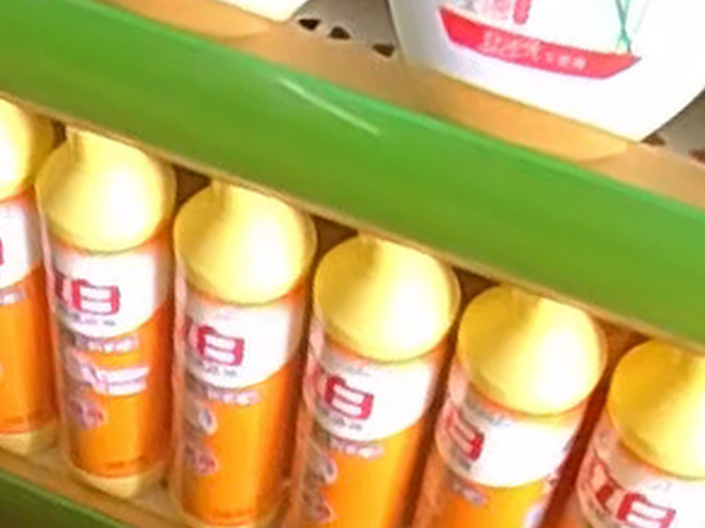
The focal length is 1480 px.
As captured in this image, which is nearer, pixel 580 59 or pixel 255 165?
pixel 580 59

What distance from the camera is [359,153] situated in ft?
1.412

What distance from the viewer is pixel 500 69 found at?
40.5 cm

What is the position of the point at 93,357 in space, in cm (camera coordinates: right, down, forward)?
(-10.8, 3.9, 61.2)

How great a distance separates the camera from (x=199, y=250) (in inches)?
21.45

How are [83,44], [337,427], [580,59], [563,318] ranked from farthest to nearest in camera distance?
[337,427], [563,318], [83,44], [580,59]

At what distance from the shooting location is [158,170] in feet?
1.825

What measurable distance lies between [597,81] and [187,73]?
4.74 inches

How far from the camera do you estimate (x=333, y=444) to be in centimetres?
58.6

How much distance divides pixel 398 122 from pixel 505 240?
4.7 cm

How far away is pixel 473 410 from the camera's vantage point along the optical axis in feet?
1.800

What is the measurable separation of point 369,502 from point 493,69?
0.260 m

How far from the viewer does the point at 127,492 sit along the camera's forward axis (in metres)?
0.694

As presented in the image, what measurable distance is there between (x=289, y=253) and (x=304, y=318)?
0.034m

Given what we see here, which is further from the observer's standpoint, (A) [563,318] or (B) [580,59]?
(A) [563,318]

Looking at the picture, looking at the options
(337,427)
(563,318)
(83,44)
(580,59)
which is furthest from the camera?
(337,427)

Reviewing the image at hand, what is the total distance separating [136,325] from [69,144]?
0.270 ft

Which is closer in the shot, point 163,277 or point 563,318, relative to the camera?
point 563,318

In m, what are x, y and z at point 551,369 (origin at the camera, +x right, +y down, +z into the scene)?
(0.070, 0.037, 0.527)

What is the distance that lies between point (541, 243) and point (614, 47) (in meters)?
0.065

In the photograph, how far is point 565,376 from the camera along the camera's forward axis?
1.730 ft

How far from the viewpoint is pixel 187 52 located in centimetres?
43.6

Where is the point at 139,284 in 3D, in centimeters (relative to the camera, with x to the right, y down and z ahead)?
(-8.4, 0.8, 58.0)
